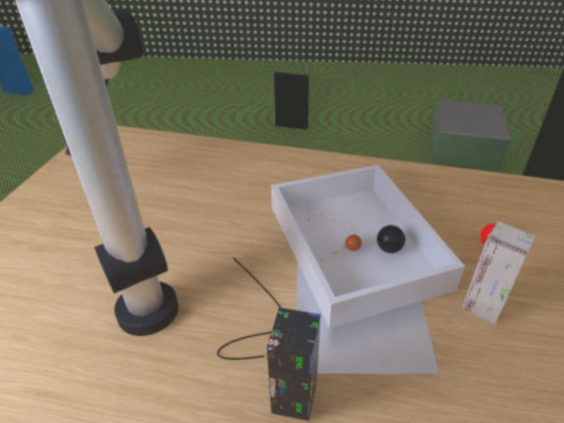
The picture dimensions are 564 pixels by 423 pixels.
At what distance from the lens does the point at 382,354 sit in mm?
850

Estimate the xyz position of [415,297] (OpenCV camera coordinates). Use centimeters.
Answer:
(27.9, 17.9, 93.1)

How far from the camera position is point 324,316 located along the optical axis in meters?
0.92

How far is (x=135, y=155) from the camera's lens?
4.614 feet

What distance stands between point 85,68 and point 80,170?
0.16m

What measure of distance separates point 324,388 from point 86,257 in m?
0.62

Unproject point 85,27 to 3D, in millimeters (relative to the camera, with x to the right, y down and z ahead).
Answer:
(-237, -224, 575)

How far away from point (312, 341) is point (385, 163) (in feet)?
2.71

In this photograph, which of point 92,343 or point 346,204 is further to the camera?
point 346,204

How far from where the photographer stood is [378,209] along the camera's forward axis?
3.873ft

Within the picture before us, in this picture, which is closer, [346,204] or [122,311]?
[122,311]

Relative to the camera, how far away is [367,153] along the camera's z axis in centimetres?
289.4

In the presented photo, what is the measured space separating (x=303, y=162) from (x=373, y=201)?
269mm

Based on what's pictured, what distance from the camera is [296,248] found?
3.374ft

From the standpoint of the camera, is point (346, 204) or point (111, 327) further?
point (346, 204)

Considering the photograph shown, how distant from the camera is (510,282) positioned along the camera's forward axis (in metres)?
0.82

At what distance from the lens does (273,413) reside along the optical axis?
77.0 centimetres
